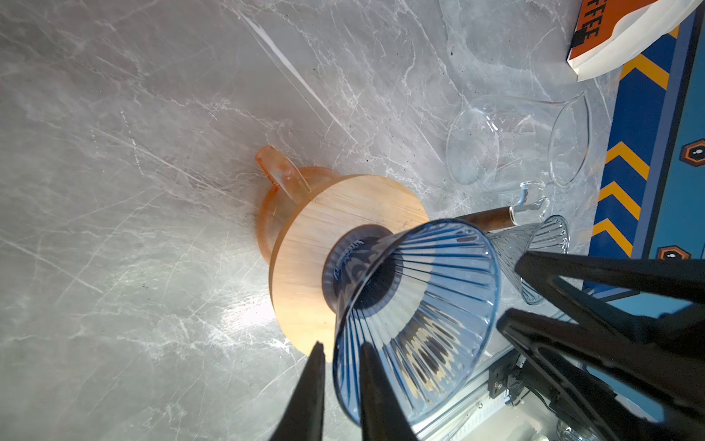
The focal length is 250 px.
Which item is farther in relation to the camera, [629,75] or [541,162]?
[629,75]

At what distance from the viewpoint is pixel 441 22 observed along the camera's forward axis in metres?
0.273

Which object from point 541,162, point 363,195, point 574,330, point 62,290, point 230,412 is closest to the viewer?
point 574,330

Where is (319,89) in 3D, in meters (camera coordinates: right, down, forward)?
(-0.022, -0.108, 0.226)

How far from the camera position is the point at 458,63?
29.4 cm

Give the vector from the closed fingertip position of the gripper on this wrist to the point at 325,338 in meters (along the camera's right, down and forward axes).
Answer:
(-0.011, 0.022, 0.064)

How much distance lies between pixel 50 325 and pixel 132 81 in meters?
0.169

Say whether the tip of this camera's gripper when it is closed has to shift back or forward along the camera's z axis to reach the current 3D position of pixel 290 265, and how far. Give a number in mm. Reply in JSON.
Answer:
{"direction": "forward", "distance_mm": 45}

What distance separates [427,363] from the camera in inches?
5.50

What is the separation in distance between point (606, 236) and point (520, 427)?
472mm

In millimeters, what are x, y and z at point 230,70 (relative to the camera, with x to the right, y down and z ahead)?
(-88, -105, 193)

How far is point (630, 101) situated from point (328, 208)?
766 millimetres

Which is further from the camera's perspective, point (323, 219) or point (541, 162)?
point (541, 162)

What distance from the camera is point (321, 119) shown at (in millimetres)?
232

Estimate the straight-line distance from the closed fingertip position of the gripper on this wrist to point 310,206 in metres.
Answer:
0.072

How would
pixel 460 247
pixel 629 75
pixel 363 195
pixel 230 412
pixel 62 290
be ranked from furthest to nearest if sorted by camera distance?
pixel 629 75, pixel 230 412, pixel 62 290, pixel 363 195, pixel 460 247

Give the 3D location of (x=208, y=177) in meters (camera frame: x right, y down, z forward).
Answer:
(-0.109, -0.029, 0.199)

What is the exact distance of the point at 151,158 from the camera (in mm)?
181

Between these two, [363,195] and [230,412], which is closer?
[363,195]

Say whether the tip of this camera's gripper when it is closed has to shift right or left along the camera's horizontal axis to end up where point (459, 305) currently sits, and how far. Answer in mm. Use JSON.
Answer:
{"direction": "right", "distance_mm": 68}

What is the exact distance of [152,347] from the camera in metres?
0.204

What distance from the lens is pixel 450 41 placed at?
0.283m

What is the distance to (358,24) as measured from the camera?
231 millimetres

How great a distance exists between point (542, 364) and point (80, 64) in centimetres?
30.0

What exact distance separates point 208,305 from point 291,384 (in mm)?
129

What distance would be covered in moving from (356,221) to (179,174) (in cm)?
14.3

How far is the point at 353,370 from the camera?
0.109 metres
